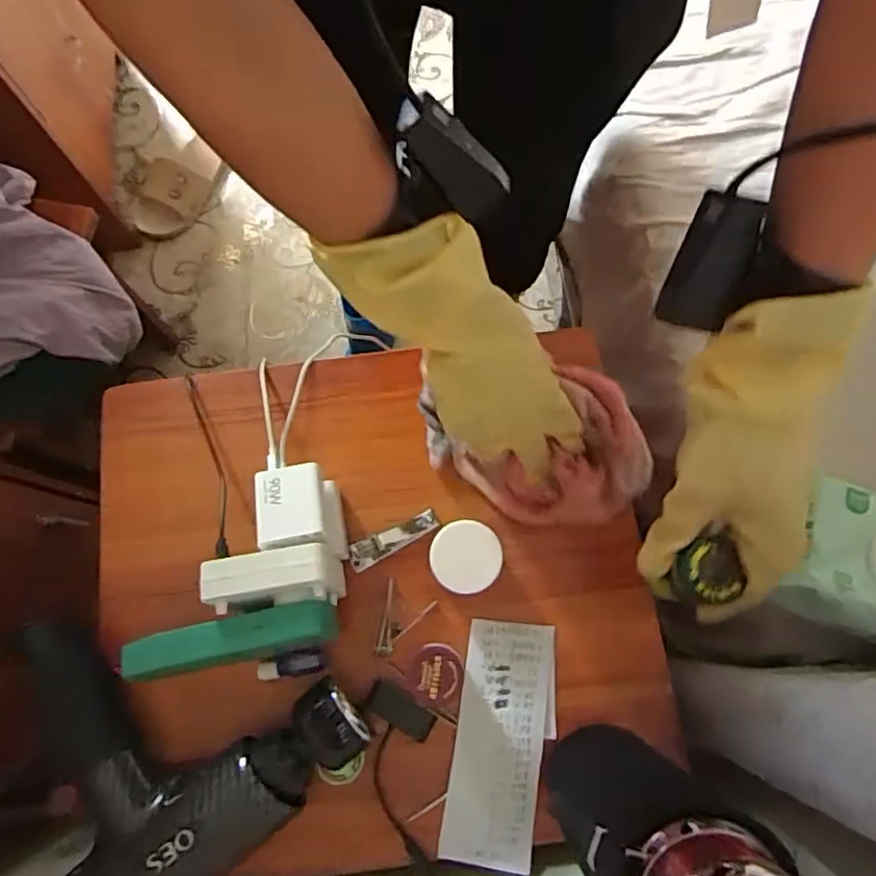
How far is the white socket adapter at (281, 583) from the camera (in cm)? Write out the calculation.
Edge pixels: (199, 585), (344, 571)
Real size ≈ 10.1 cm
Apparent size = √((344 - 199)² + (585 - 571)²) = 146 px
Focal length ≈ 620 px
Distance from the camera = focal length · real size / apparent size = 620 · 10.1 / 146 = 42.9 cm
